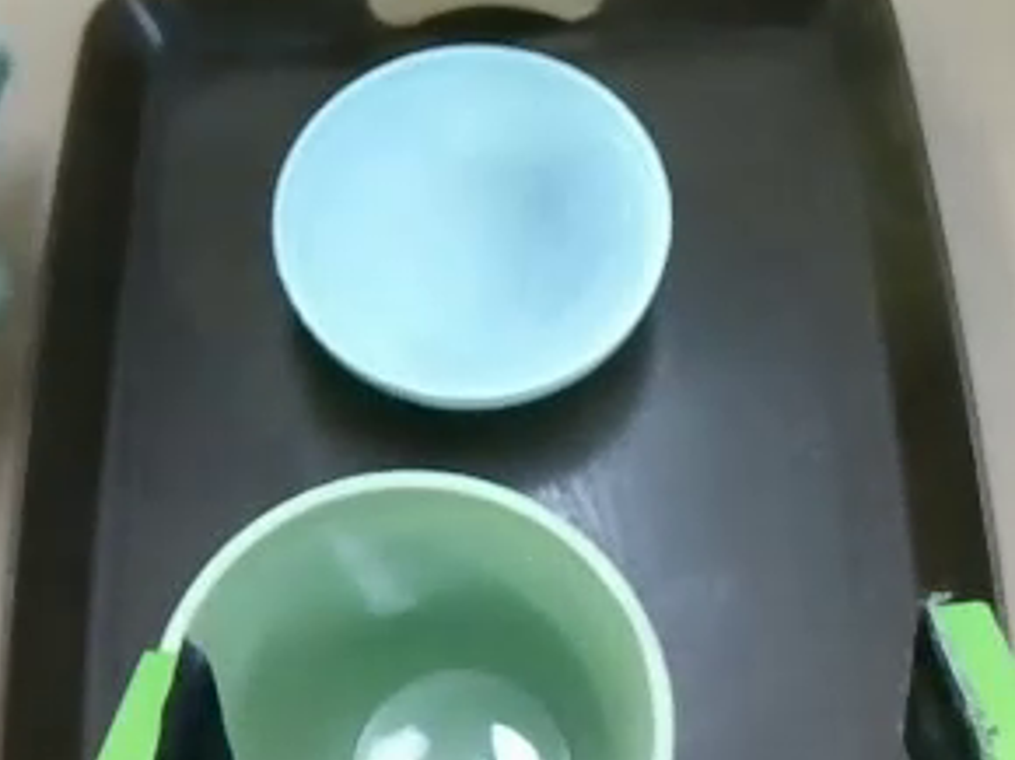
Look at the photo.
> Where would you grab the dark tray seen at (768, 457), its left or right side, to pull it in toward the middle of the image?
Left
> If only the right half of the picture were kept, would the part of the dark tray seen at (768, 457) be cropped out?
No
